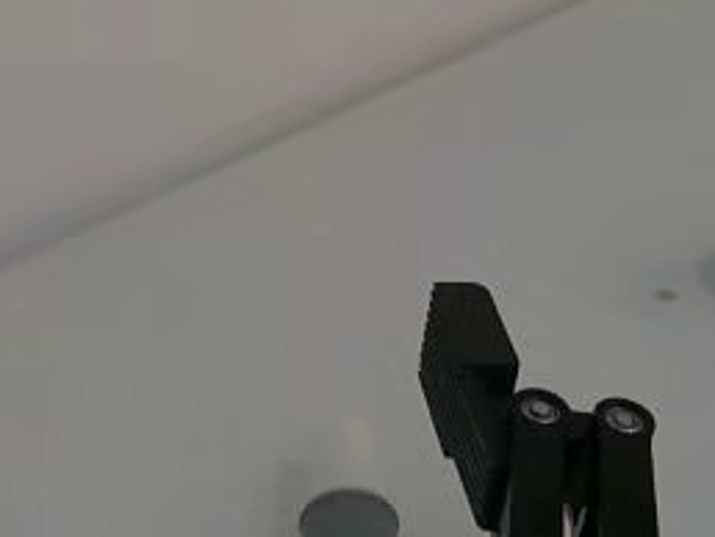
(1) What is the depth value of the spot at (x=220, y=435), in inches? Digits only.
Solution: 12.3
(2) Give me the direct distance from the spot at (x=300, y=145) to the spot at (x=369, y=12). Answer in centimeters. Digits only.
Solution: 7.2
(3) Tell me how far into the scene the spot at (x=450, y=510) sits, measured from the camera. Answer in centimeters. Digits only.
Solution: 29.9
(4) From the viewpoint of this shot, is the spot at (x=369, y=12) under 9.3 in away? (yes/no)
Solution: No.
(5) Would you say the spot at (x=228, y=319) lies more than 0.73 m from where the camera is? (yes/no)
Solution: No.
